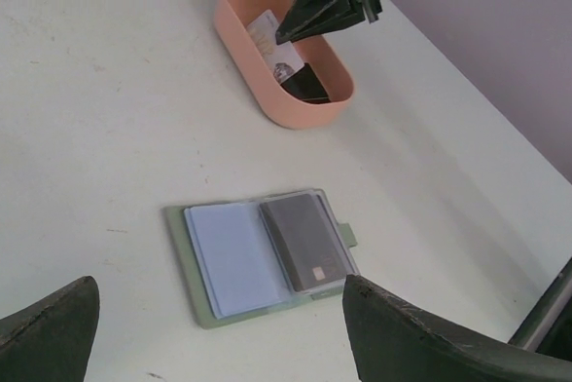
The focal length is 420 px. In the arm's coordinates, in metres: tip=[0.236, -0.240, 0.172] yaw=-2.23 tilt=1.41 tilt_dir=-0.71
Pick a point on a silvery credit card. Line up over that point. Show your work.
Silvery credit card: pixel (281, 56)
Going straight down, the gripper lands at: (148, 376)
Offset right in the image ≈ 0.111 m
Offset up in the image ≈ 0.339 m
Image right, in the arm's axes = (cos(yaw), sin(yaw)) = (cos(-2.23), sin(-2.23)) = (-0.612, -0.790)
Image up, in the arm's axes = (-sin(yaw), cos(yaw)) = (0.790, -0.612)
Move = offset right * image right + offset up * image up = 0.111 * (-0.612, -0.790) + 0.339 * (0.790, -0.612) = (0.200, -0.295) m
Target = tip + move = (0.236, -0.240) + (0.200, -0.295) = (0.436, -0.535) m
Length of the move = sqrt(0.200^2 + (-0.295)^2) = 0.356 m
Lined up before moving (within 0.02 m)? 0.356 >= 0.02, so no
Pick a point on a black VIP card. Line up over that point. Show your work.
Black VIP card: pixel (301, 231)
Going straight down, the gripper lands at: (148, 376)
Offset right in the image ≈ 0.120 m
Offset up in the image ≈ 0.127 m
Image right, in the arm's axes = (cos(yaw), sin(yaw)) = (cos(-2.23), sin(-2.23)) = (-0.612, -0.790)
Image up, in the arm's axes = (-sin(yaw), cos(yaw)) = (0.790, -0.612)
Move = offset right * image right + offset up * image up = 0.120 * (-0.612, -0.790) + 0.127 * (0.790, -0.612) = (0.027, -0.173) m
Target = tip + move = (0.236, -0.240) + (0.027, -0.173) = (0.263, -0.413) m
Length of the move = sqrt(0.027^2 + (-0.173)^2) = 0.175 m
Lined up before moving (within 0.02 m)? 0.175 >= 0.02, so no
